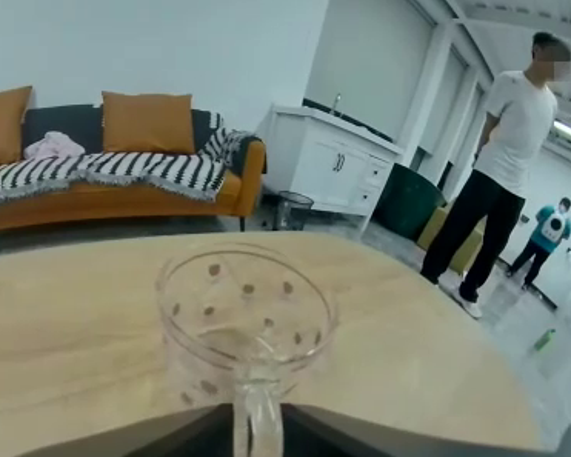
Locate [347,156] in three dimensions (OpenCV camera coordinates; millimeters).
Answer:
(441, -528, 1711)

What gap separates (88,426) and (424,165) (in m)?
4.30

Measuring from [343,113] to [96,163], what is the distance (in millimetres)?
2166

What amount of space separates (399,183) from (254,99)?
1.61 metres

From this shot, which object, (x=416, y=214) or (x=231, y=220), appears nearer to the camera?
(x=231, y=220)

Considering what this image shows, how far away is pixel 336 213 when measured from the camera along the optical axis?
250.0cm

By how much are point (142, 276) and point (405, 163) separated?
10.814 feet

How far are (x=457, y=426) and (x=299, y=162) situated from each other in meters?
1.52

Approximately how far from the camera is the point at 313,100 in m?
2.07

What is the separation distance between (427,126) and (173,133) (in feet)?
10.56

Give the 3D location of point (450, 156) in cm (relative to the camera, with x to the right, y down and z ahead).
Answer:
(248.1, -120.6, 330.6)

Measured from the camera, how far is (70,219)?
786 millimetres

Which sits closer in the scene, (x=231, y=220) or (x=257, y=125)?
(x=231, y=220)

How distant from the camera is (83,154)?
97.5cm

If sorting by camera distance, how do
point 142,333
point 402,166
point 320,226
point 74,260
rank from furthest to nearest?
1. point 402,166
2. point 320,226
3. point 74,260
4. point 142,333

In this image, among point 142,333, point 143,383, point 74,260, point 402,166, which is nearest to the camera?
point 143,383

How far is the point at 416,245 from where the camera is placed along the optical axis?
8.015ft

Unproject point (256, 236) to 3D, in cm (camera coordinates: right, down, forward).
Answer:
(-4.6, 1.1, 37.1)

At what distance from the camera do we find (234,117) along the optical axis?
64.91 inches

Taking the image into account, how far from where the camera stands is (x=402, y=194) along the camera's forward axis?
2.41 meters

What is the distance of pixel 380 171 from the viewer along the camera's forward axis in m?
1.97

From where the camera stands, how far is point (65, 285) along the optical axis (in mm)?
165
